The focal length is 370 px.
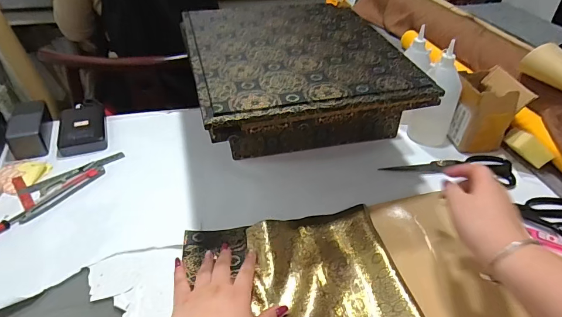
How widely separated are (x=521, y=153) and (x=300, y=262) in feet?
1.519

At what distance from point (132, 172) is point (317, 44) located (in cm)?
38.1

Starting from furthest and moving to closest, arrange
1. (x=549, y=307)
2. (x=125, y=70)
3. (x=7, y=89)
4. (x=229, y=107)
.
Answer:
(x=7, y=89)
(x=125, y=70)
(x=229, y=107)
(x=549, y=307)

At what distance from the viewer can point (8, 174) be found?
0.636 metres

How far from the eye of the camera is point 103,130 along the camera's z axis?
0.718 meters

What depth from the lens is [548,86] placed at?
0.691m

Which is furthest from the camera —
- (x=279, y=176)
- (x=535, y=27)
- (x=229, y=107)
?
(x=535, y=27)

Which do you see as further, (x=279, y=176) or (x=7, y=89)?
(x=7, y=89)

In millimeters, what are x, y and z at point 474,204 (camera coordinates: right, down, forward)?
(218, 52, 406)

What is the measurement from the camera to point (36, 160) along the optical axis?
66.3cm

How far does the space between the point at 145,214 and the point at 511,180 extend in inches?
24.42

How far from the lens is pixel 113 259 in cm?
51.0

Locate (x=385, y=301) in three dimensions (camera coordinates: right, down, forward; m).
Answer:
(0.129, 0.177, 0.450)

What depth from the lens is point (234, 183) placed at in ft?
2.060

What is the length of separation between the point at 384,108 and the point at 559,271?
11.50 inches

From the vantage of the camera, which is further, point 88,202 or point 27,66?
point 27,66

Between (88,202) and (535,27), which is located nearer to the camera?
(88,202)

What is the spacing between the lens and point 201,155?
0.679m

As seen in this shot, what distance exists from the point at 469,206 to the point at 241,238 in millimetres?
309

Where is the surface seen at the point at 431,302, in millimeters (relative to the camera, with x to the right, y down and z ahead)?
(192, 184, 463)

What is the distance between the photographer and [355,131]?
72.2 centimetres

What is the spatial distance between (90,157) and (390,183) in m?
0.537

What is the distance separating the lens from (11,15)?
1.475m
